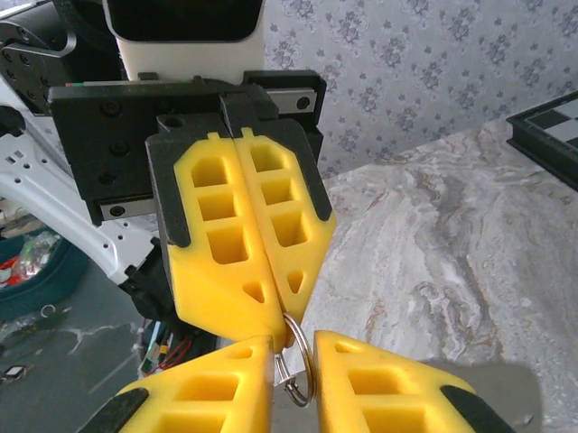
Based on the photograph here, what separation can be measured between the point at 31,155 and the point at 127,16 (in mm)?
369

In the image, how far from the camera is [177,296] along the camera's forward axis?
0.336ft

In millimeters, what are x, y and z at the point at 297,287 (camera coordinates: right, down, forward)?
(2, 20, 100)

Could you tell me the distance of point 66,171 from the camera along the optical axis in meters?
0.40

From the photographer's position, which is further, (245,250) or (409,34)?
(409,34)

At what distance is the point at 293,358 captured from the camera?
41.8 centimetres

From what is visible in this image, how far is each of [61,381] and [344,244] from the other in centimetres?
49.0

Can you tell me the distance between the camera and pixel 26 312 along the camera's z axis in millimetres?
694

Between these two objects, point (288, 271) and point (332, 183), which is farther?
point (332, 183)

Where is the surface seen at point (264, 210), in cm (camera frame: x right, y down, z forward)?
(-0.8, -0.2, 10.3)

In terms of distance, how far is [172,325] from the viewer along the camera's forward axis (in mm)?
473

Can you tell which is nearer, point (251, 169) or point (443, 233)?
point (251, 169)

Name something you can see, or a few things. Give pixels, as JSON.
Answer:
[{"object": "keyring", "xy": [309, 357]}]

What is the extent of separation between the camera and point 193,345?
1.580 ft

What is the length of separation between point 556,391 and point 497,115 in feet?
1.79

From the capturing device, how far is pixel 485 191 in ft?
1.65

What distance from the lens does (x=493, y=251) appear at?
427mm
